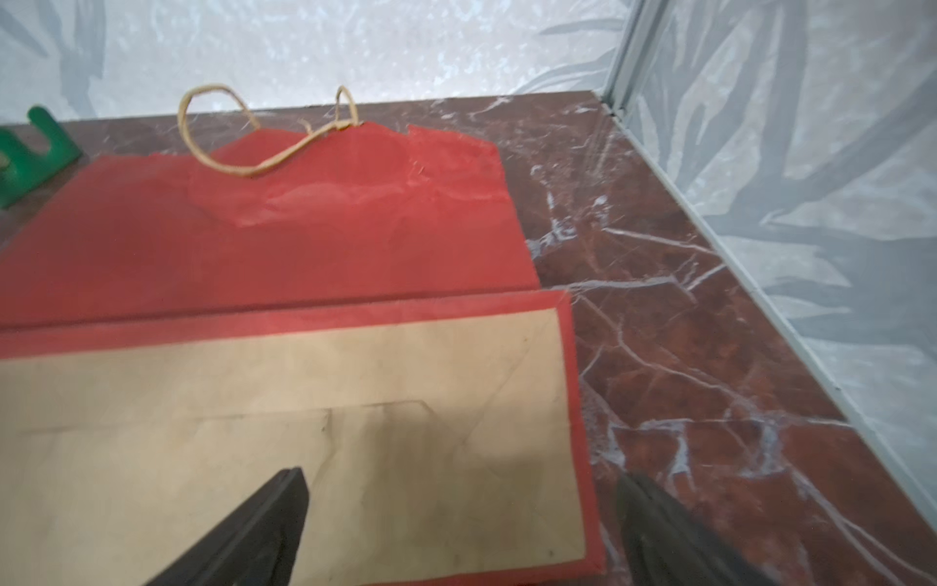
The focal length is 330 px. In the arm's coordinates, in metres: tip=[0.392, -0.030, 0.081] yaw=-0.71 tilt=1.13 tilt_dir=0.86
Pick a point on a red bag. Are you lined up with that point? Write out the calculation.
Red bag: at (382, 216)
Going straight down, the gripper lands at: (459, 507)
Gap right in the image ~ -0.053 m
Gap up in the image ~ 0.159 m
Image right, in the arm's axes = (cos(yaw), sin(yaw)) = (cos(-0.71), sin(-0.71)) = (0.758, -0.652)
Image up, in the arm's axes = (-sin(yaw), cos(yaw)) = (0.652, 0.758)
Move = gap right * image right + gap up * image up = -0.053 * (0.758, -0.652) + 0.159 * (0.652, 0.758) = (0.063, 0.155) m
New position = tip + move = (0.392, -0.030) + (0.063, 0.155) = (0.455, 0.125) m
Distance to move = sqrt(0.063**2 + 0.155**2) = 0.167 m
Lined up (within 0.02 m)? 0.167 >= 0.02, so no
